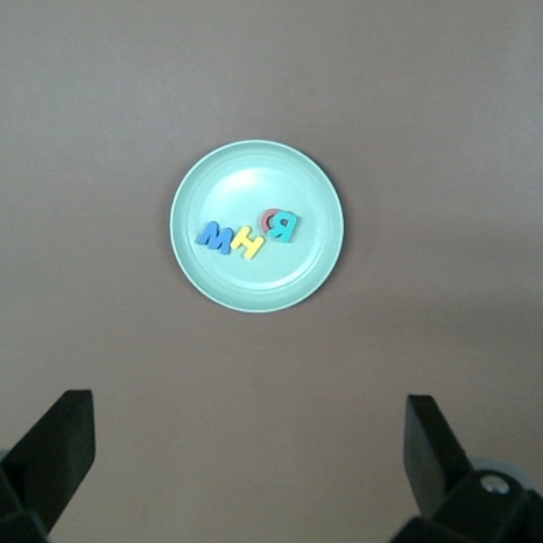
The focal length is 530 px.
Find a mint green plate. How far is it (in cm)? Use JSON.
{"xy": [247, 178], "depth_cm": 62.1}
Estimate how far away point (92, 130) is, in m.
0.630
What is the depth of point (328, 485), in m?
0.661
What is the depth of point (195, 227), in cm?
62.8
